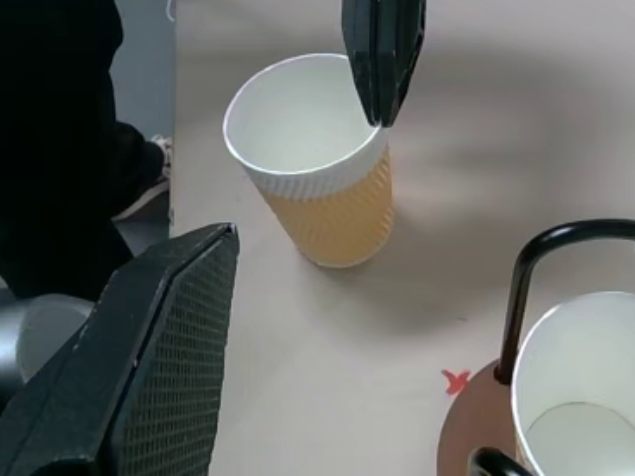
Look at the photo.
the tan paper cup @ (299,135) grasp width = 5.8 centimeters
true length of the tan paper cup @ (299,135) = 10.5 centimeters
